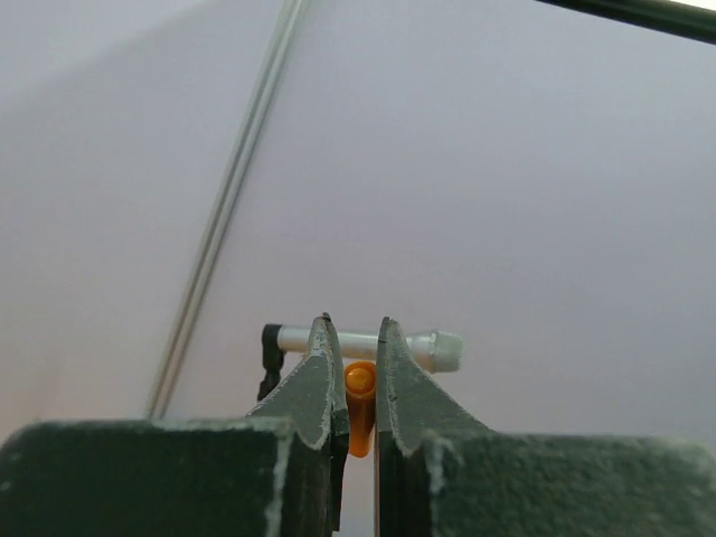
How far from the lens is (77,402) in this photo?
2.492ft

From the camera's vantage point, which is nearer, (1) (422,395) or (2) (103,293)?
(1) (422,395)

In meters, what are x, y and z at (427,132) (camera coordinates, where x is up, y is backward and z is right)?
(0.225, -0.799, 0.116)

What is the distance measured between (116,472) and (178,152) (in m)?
0.86

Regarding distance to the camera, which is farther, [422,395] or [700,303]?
[700,303]

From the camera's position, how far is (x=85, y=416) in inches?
30.74

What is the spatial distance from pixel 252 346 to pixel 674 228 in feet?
2.37

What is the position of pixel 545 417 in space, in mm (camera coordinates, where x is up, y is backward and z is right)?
(-236, -752, 296)

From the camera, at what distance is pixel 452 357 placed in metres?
0.52

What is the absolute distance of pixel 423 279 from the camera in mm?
800

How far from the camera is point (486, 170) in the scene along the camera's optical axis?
775 mm

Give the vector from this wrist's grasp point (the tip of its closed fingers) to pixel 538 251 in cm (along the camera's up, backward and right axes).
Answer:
(4.6, -60.7, 28.3)

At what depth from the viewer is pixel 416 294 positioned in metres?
0.80

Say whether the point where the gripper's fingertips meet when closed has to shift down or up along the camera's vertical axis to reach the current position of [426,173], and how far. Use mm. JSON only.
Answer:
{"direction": "up", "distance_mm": 175}

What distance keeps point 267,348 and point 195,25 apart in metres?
0.56

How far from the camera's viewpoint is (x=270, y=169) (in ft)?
2.87

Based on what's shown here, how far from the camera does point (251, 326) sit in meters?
0.89

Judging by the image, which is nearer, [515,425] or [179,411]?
[515,425]

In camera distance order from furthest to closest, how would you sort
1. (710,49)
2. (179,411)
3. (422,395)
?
(179,411)
(710,49)
(422,395)

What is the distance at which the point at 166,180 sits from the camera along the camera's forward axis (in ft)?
2.72

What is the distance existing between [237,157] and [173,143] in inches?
4.14

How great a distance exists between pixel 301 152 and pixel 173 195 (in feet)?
0.76

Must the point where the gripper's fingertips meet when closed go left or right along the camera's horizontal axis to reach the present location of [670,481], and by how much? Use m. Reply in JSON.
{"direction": "right", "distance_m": 0.019}

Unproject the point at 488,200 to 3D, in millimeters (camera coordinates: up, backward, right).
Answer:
(109, -774, 210)

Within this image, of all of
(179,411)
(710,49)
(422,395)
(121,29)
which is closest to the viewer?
(422,395)

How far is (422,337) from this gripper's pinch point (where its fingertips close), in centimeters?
39.4

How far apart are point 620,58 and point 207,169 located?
68.2cm
